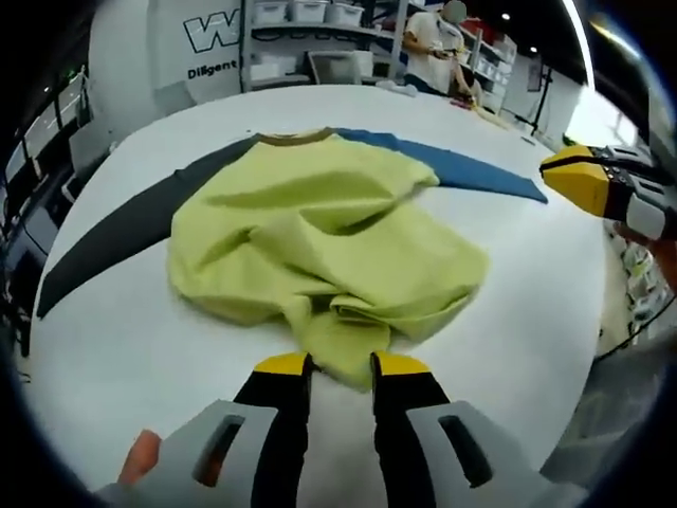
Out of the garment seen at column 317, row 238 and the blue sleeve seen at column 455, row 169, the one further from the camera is the blue sleeve.
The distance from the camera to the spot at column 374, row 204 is 7 in.
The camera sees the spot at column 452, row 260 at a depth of 6 in.
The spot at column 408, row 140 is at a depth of 14 in.
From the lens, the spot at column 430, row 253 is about 6 in away.
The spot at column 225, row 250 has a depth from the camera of 6 in.
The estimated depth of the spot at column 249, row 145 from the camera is 11 in.
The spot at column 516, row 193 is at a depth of 11 in.
